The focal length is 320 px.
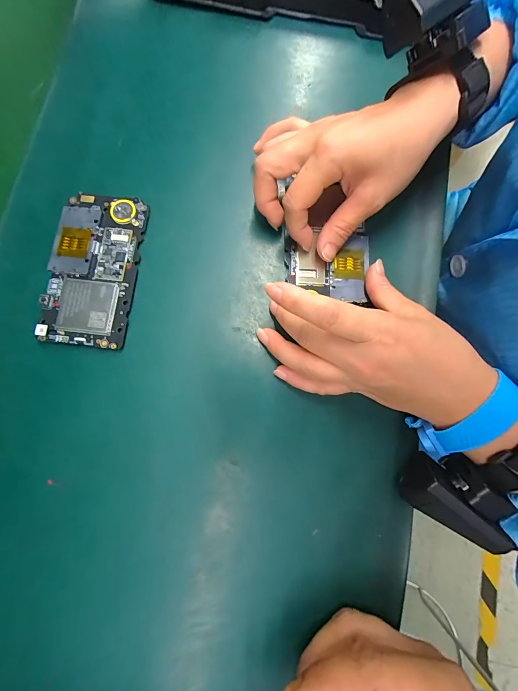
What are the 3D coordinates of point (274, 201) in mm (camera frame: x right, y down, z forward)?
(12, -108, 237)

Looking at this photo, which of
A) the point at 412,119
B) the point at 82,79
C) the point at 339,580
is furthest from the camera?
the point at 82,79

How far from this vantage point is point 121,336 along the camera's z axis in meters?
0.242

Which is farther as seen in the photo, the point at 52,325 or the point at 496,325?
the point at 52,325

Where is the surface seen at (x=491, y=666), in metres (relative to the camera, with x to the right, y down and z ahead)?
(0.597, 0.826, 0.817)

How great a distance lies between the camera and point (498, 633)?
832 mm

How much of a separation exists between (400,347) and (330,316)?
46mm

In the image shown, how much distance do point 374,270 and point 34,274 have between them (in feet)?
0.895

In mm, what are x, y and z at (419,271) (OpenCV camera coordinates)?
(129, -60, 257)

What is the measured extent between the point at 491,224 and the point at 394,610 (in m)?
0.274

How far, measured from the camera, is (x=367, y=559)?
0.774 feet

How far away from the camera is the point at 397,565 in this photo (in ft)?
0.745

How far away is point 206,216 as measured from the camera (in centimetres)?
31.2

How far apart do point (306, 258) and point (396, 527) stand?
0.724 feet

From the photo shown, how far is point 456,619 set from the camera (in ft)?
2.670

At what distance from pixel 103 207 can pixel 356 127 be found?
7.90 inches

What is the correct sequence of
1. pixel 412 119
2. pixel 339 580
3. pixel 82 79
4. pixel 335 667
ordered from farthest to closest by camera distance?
pixel 82 79, pixel 339 580, pixel 412 119, pixel 335 667

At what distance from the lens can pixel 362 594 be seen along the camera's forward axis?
0.220 meters

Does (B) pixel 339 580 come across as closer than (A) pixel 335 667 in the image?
No

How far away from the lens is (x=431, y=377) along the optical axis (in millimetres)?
194

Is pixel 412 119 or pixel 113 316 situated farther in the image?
pixel 113 316

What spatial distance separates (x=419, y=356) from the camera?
19.0 centimetres

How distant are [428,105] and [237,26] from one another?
0.230m
